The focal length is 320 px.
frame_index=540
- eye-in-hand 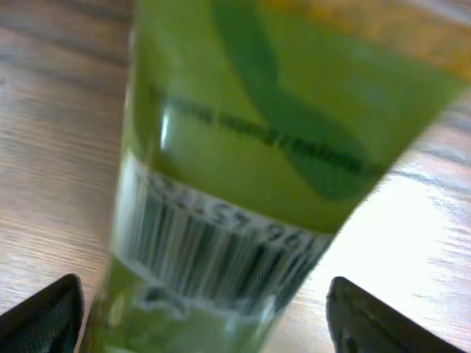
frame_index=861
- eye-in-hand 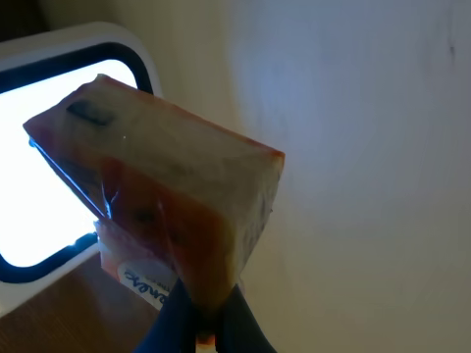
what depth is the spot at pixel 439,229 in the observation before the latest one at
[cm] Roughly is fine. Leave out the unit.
12

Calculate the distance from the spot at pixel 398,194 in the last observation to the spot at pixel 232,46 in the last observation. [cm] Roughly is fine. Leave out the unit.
12

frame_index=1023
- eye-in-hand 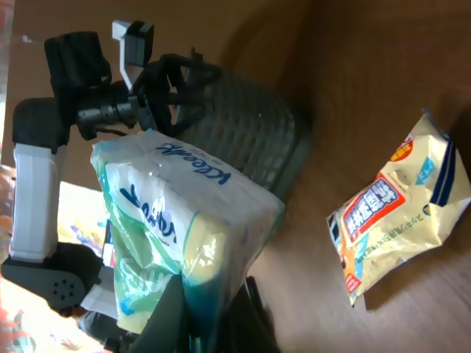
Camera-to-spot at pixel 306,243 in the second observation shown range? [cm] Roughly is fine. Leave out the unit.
23

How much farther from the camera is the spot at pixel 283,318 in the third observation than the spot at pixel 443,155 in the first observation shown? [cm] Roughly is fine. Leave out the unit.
49

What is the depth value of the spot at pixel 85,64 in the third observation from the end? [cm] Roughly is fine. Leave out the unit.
9

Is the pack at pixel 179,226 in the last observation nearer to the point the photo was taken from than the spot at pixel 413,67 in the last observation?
Yes

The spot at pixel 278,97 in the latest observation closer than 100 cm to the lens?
Yes

